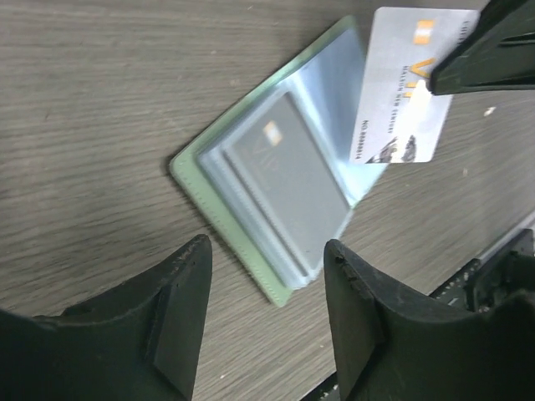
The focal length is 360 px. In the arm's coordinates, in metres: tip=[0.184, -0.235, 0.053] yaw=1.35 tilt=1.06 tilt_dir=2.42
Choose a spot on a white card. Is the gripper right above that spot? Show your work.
White card: pixel (416, 33)
Where the gripper would land: (220, 239)
Gap right in the image ≈ 0.075 m
Gap up in the image ≈ 0.102 m
Image right, in the arm's axes = (cos(yaw), sin(yaw)) = (cos(1.35), sin(1.35)) = (0.219, 0.976)
Image up, in the arm's axes = (-sin(yaw), cos(yaw)) = (-0.976, 0.219)
Move = gap right · image right + gap up · image up = 0.075 · (0.219, 0.976) + 0.102 · (-0.976, 0.219) = (-0.083, 0.096) m
Target = tip + move = (0.184, -0.235) + (-0.083, 0.096) = (0.101, -0.139) m
Distance to move = √((-0.083)² + 0.096²) = 0.127 m
Lined up (within 0.02 m)? 0.127 ≥ 0.02, so no
